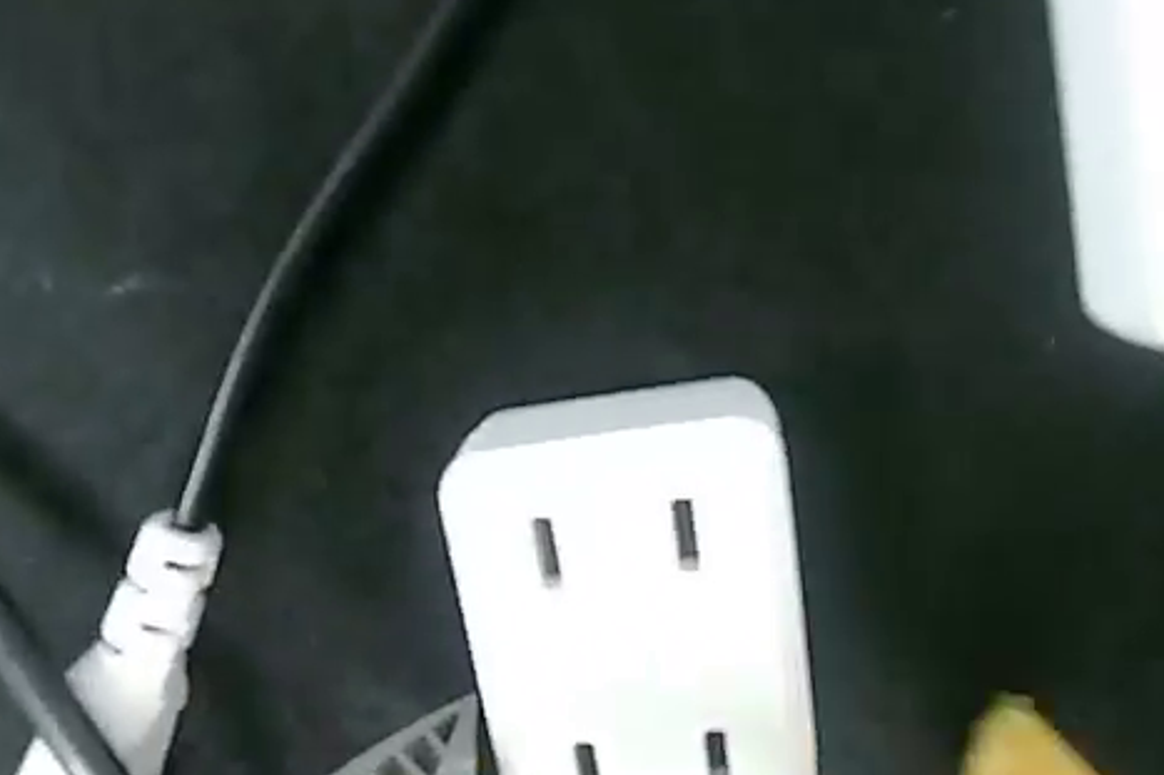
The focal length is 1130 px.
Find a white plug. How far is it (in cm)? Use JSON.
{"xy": [621, 534], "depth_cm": 9.8}
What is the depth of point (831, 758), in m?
0.122
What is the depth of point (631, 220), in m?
0.106
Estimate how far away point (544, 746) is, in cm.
10.6
